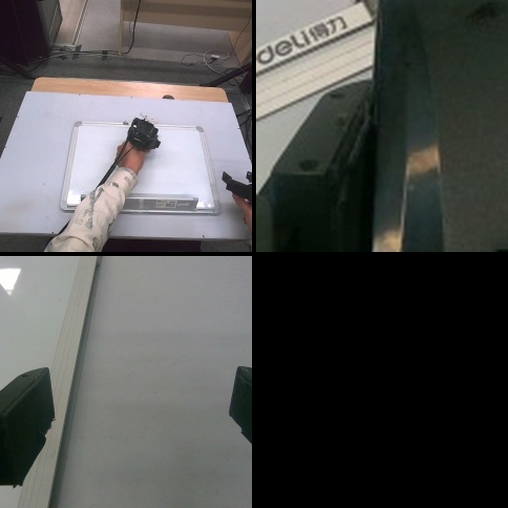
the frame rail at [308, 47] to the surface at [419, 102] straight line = 4.8 centimetres
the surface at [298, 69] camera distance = 12.4 centimetres
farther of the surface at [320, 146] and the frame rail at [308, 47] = The frame rail at [308, 47]
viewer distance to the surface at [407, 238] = 7.6 centimetres
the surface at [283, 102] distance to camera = 12.2 centimetres
